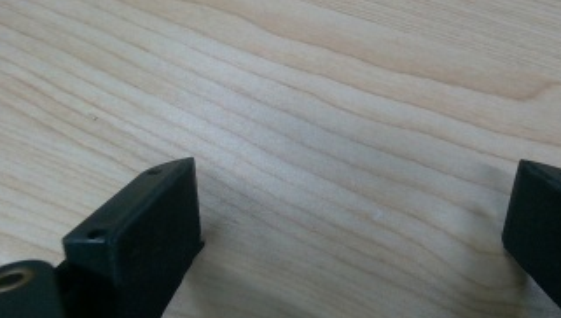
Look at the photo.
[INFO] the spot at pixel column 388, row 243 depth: 0.10 meters
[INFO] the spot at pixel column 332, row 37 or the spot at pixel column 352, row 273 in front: The spot at pixel column 352, row 273
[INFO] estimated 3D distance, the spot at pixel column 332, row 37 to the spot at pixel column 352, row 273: 0.08 meters
